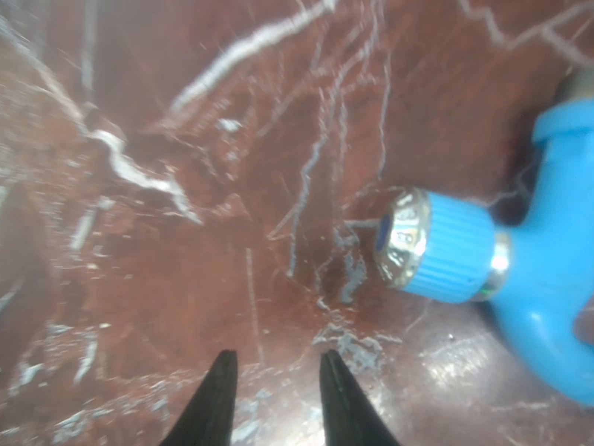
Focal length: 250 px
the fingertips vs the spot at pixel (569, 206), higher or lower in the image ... lower
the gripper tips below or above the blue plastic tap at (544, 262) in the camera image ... below
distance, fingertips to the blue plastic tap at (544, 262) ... 9.8cm
